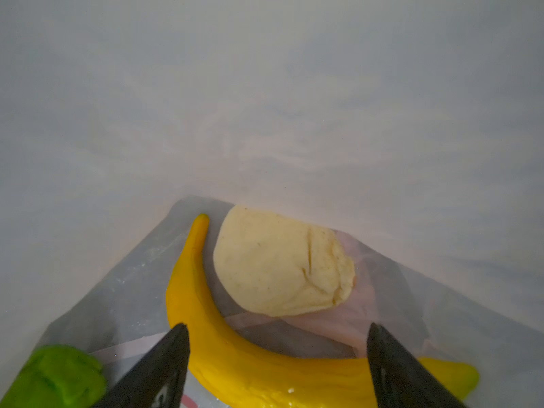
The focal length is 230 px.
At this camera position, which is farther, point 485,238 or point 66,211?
point 66,211

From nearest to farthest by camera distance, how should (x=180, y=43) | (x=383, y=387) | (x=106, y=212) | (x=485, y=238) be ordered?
(x=383, y=387) < (x=485, y=238) < (x=106, y=212) < (x=180, y=43)

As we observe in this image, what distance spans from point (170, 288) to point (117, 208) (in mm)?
93

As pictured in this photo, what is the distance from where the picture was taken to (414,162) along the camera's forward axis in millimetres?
189

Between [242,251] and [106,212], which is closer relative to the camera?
[242,251]

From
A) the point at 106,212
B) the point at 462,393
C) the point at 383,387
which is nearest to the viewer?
the point at 383,387

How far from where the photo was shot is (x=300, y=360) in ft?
0.460

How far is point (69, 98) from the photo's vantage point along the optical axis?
25.7 cm

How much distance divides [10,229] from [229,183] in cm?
19.6

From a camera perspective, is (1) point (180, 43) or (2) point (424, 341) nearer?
(2) point (424, 341)

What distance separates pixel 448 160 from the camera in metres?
0.187

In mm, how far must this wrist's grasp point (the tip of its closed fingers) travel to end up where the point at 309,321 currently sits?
73

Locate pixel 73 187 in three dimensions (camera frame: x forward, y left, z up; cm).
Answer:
(21.6, 18.1, 1.4)

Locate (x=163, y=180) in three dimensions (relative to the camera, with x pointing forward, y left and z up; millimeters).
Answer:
(208, 97, 20)

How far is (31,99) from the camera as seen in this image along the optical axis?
0.262 meters

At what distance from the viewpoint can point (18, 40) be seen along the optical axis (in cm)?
30.2

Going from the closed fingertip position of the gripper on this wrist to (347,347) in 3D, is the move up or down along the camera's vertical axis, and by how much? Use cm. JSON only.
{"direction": "down", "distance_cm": 4.0}

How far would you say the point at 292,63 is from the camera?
0.794 ft

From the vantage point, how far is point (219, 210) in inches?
7.58

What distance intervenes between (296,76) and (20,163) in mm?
285

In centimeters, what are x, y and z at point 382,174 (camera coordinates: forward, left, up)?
(18.9, -9.3, 2.3)

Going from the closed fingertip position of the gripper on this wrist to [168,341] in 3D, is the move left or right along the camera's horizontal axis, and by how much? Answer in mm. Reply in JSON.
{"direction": "left", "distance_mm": 39}

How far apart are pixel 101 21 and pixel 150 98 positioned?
15.3cm

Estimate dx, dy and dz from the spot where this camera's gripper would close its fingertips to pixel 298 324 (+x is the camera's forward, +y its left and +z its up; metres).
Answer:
(0.064, -0.016, -0.028)

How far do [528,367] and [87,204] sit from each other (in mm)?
344

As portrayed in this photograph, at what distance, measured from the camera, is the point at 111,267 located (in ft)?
0.614
